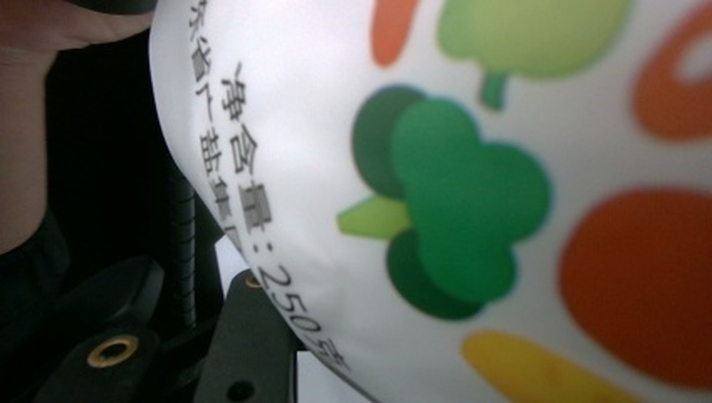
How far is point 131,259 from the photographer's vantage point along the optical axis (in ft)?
0.93

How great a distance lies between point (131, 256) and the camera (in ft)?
0.95

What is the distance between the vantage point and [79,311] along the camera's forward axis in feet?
0.78
